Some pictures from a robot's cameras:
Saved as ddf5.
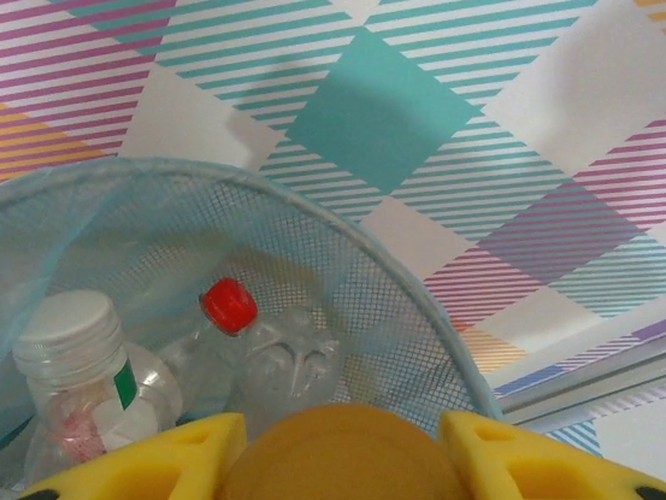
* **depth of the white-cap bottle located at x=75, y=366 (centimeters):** 19
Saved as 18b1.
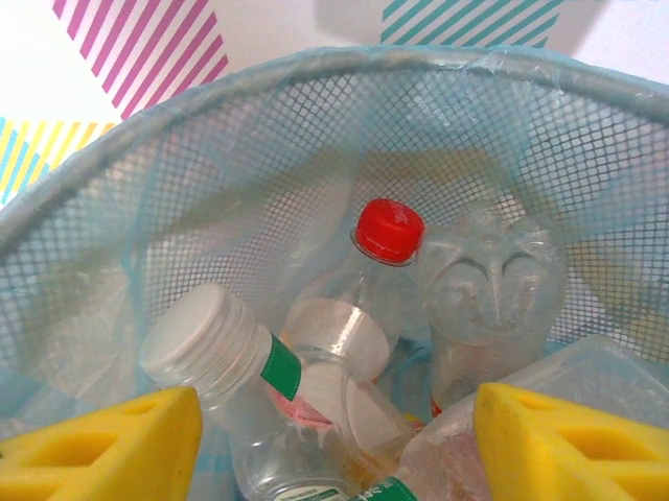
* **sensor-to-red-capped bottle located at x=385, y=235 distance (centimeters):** 18
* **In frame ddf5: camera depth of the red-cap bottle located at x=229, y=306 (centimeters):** 27
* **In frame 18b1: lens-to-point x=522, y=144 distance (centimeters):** 16
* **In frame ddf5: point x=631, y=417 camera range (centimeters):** 48
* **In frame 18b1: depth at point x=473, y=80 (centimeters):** 14
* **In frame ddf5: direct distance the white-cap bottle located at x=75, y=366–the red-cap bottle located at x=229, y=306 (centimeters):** 9
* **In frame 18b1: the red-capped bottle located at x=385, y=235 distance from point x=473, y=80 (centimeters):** 7
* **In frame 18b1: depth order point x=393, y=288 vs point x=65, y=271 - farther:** point x=393, y=288
